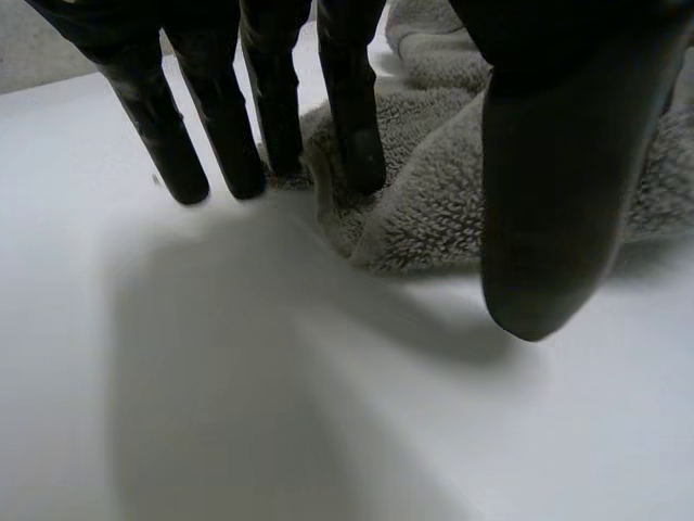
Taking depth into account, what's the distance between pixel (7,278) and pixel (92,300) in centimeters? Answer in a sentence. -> It's about 5.9 cm.
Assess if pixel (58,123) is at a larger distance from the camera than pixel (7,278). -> Yes
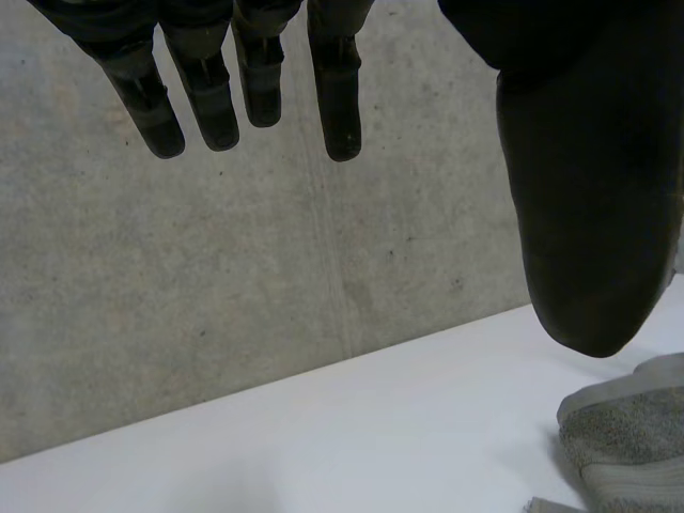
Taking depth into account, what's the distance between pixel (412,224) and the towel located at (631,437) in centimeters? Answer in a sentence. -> It's about 43.0 cm.
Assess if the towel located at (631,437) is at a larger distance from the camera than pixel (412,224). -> No
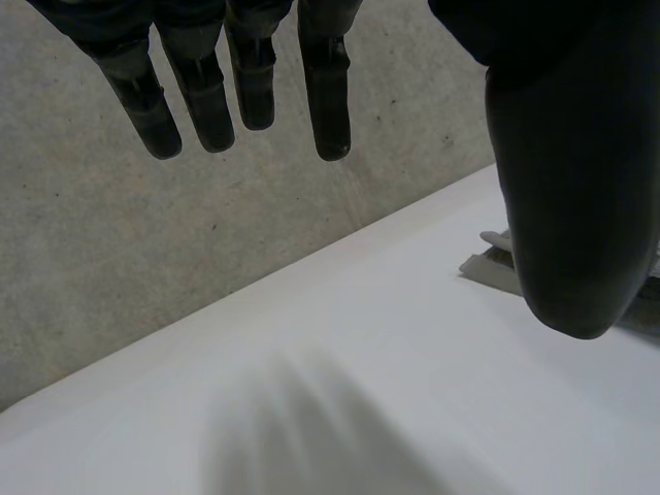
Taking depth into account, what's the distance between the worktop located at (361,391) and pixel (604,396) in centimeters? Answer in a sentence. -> It's about 14.9 cm.
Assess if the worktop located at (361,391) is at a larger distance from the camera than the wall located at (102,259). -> No
